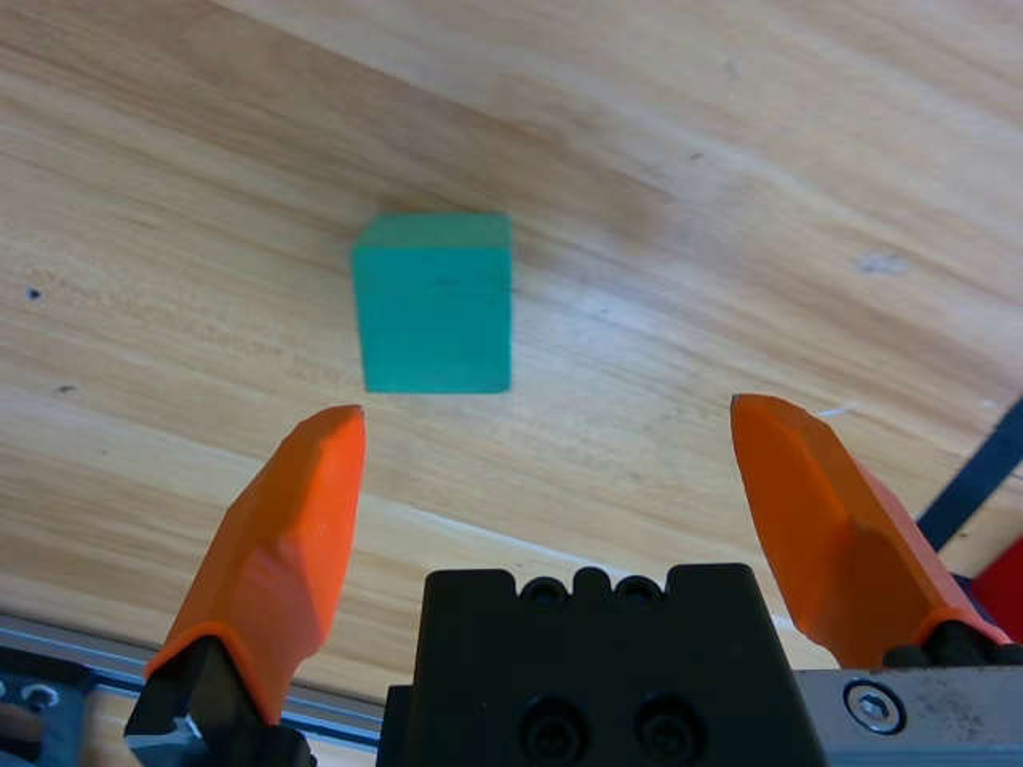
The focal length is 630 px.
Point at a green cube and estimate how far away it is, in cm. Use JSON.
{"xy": [432, 272], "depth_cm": 15.6}
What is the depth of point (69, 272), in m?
0.197
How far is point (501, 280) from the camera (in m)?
0.157
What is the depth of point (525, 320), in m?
0.206
